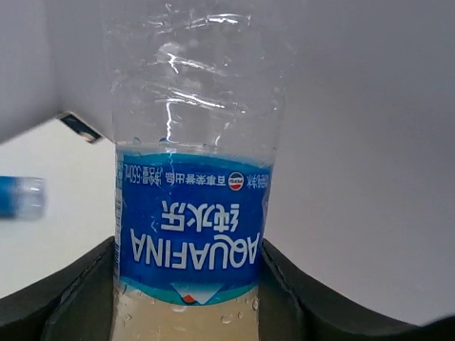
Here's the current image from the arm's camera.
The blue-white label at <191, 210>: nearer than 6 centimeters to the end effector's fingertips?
Yes
